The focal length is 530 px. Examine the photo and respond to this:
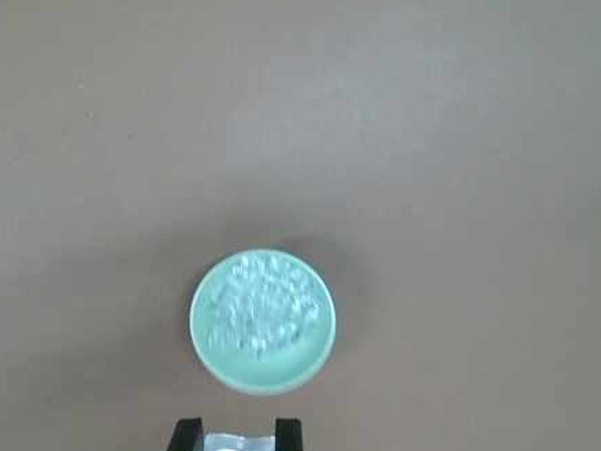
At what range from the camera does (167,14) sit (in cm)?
50.2

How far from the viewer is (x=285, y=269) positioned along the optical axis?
50.5 cm

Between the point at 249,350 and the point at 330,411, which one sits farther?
the point at 330,411

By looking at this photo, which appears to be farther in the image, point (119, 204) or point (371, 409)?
point (371, 409)

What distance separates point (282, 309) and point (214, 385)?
11.7cm

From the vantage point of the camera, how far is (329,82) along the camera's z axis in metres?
0.516

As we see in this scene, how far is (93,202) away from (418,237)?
325mm

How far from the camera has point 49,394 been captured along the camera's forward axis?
0.534m

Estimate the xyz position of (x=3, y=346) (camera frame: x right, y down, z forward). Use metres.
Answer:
(-0.309, 0.125, 0.526)

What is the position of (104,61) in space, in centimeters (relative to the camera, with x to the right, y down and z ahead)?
(-18.7, -15.6, 50.3)

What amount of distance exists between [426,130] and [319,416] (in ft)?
1.019

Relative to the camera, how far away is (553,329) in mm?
555

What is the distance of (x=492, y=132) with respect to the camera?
0.529m

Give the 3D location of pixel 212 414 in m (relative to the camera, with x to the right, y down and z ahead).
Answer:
(-0.093, 0.200, 0.545)

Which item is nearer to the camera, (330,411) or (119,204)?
(119,204)

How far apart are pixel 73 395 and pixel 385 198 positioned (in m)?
0.382

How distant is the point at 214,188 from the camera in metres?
0.521

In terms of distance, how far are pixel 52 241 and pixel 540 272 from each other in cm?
49.4

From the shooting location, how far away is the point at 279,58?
51.1 cm

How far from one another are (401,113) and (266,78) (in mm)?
134

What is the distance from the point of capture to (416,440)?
0.560 m
